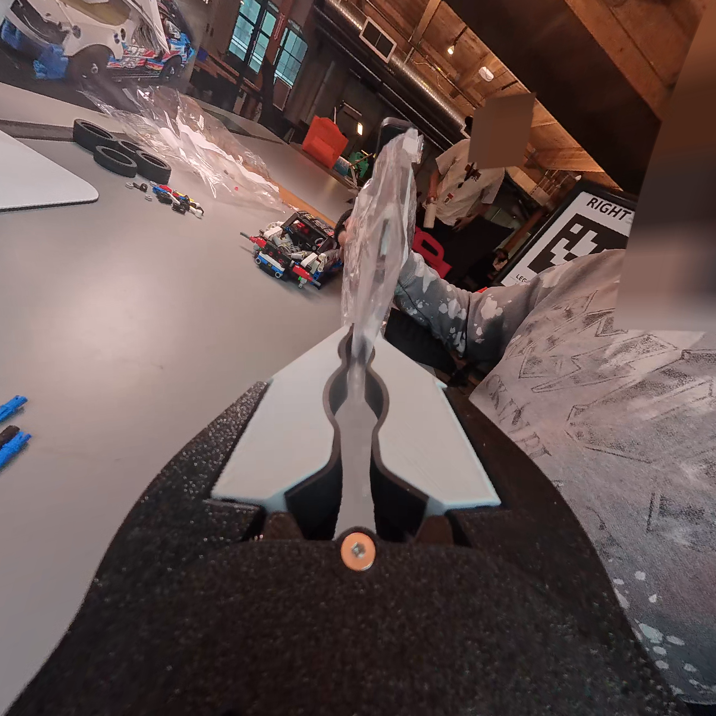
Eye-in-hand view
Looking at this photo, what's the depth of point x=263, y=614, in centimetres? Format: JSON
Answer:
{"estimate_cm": 4.4}
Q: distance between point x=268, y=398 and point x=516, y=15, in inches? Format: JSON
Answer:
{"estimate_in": 179.6}
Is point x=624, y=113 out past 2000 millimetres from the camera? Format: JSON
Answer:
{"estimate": true}
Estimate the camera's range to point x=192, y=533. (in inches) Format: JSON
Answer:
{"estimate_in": 2.3}
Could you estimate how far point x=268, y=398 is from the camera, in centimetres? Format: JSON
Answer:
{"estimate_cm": 9.0}
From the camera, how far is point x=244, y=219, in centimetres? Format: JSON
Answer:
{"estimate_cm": 52.0}
